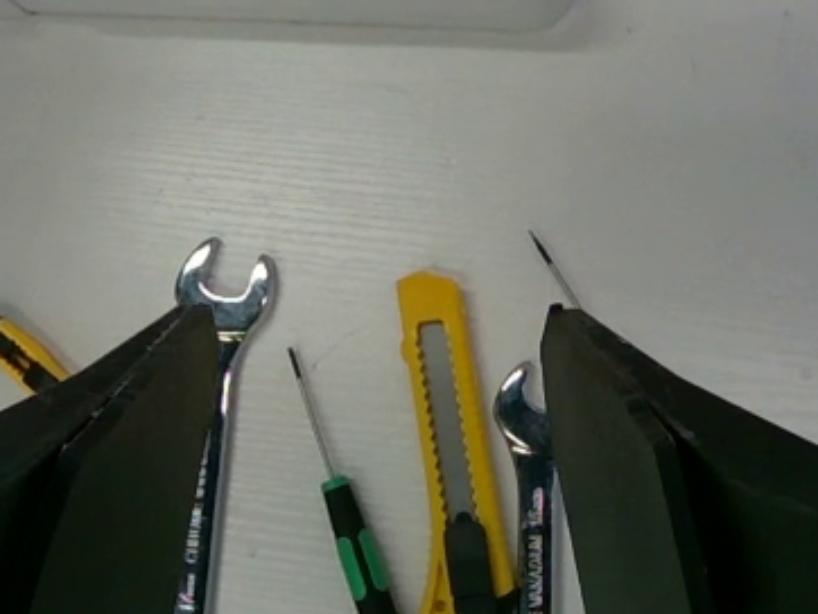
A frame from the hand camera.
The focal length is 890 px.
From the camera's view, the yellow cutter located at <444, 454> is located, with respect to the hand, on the right.
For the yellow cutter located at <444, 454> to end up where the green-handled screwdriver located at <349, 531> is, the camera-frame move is 3.2 cm to the left, 2.4 cm down and 0.5 cm back.
